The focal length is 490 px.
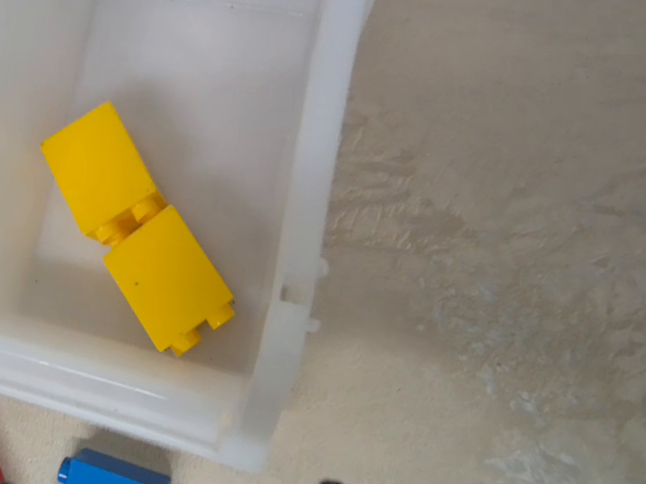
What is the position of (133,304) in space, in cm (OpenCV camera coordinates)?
(-6.6, 2.1, 16.4)

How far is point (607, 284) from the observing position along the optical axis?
0.224 m

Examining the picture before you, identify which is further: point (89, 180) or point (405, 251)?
point (405, 251)

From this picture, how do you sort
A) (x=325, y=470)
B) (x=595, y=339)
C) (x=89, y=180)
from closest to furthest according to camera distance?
1. (x=89, y=180)
2. (x=325, y=470)
3. (x=595, y=339)

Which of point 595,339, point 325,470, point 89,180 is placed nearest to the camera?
point 89,180

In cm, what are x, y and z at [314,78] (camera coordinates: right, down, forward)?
(-0.3, -4.1, 13.7)

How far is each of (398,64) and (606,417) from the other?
0.145 m

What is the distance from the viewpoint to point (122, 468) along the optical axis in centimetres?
18.1

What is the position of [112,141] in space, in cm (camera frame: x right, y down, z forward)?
(-7.6, -3.5, 16.9)

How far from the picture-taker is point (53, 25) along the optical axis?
0.170m

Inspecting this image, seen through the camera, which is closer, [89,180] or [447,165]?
[89,180]

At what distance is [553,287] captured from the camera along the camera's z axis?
8.71 inches

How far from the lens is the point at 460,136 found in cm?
22.4

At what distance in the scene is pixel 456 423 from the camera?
8.26 inches

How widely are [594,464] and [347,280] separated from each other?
0.102 metres

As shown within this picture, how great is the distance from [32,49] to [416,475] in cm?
20.6

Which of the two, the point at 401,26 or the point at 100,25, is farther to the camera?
the point at 401,26

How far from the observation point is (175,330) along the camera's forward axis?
166 millimetres

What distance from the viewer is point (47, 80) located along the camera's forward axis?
0.173 metres

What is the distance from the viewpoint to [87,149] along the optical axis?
167 mm

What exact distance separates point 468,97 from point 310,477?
0.154 m

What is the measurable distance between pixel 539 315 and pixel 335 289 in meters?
0.073

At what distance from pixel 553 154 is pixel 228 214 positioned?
127 millimetres
